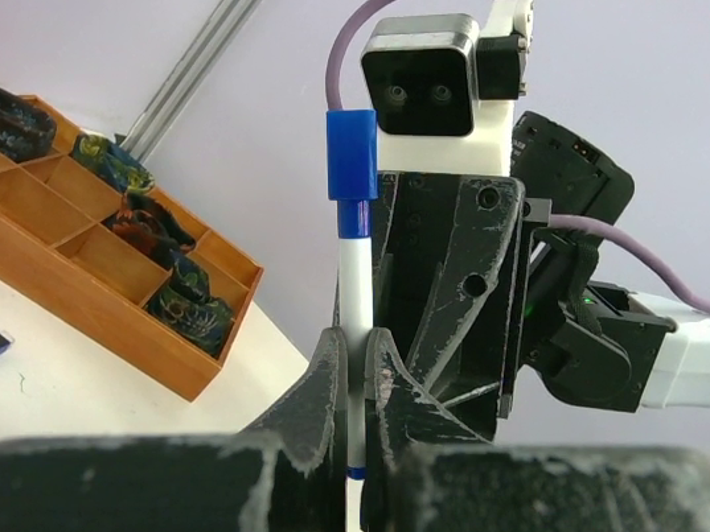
[request] Is it the case that the spot at column 407, row 180 lies farther from the camera than the spot at column 591, row 207? True or false?
[reply] False
[request] Is it the case that the spot at column 319, row 44 lies farther from the camera than the spot at column 476, row 229? True or false?
[reply] True
[request] Is it the case that the spot at column 594, row 36 lies farther from the camera than the spot at column 327, row 248? True or false?
[reply] False
[request] Next, the distance between the spot at column 407, row 180 and the spot at column 591, row 207. No need to be exact.
[reply] Roughly 0.12 m
[request] what is distance of the spot at column 619, row 107 to the camera
No need to be exact.
[reply] Roughly 0.63 m
[request] What distance is there between the spot at column 319, row 44 and the spot at column 594, row 36? No need to be exact.
[reply] Roughly 0.37 m
